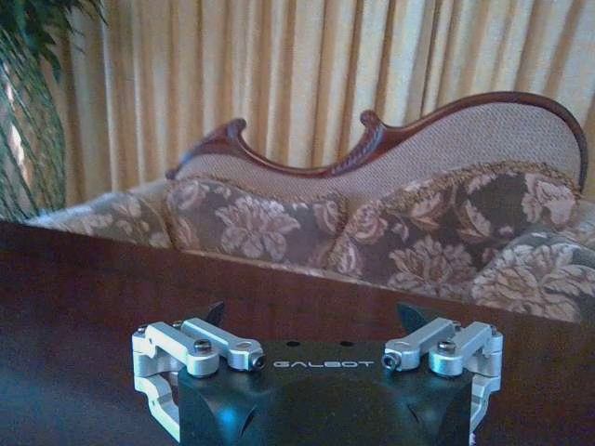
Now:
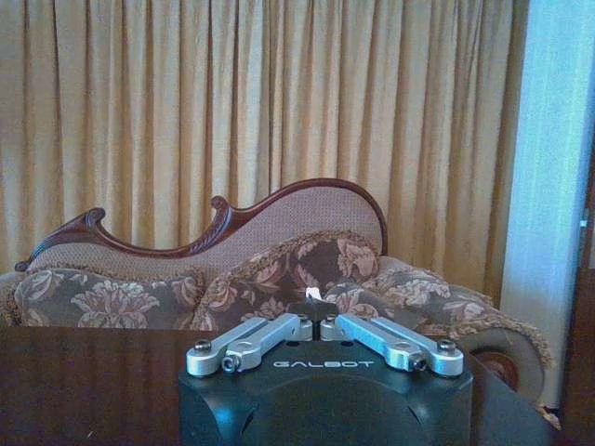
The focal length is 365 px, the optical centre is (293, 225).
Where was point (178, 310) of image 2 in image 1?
[319, 236]
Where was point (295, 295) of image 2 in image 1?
[457, 237]
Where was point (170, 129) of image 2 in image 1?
[313, 30]
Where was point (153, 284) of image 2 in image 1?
[294, 205]
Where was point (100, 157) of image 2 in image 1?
[239, 64]
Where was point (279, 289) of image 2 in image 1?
[438, 227]
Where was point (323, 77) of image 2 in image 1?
out of view
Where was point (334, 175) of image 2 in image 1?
[511, 88]
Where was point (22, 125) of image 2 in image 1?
[168, 30]
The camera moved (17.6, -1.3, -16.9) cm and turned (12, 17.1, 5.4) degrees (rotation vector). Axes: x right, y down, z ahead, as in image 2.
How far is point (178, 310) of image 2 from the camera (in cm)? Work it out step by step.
In image 1: (319, 236)
Lens distortion: small
With the camera's turn undone = (319, 236) rotated by (-12, -17.1, -5.4) degrees = (212, 319)
Disparity in x = 212 - 178 = 34 px
Pixels from centre = 212 - 293 = -81 px
Depth = (focal length * move right - pixels from centre * move ahead) / disparity = (365 * 17.6 - (-81) * (-16.9)) / 34 = (6424 - 1368.9) / 34 = 5055.1 / 34 = 148.7 cm
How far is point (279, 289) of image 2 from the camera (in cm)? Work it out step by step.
In image 1: (438, 227)
Lens distortion: small
With the camera's turn undone = (438, 227) rotated by (-12, -17.1, -5.4) degrees = (327, 294)
Disparity in x = 327 - 279 = 48 px
Pixels from centre = 327 - 293 = 34 px
Depth = (focal length * move right - pixels from centre * move ahead) / disparity = (365 * 17.6 - 34 * (-16.9)) / 48 = (6424 - (-574.6)) / 48 = 6998.6 / 48 = 145.8 cm
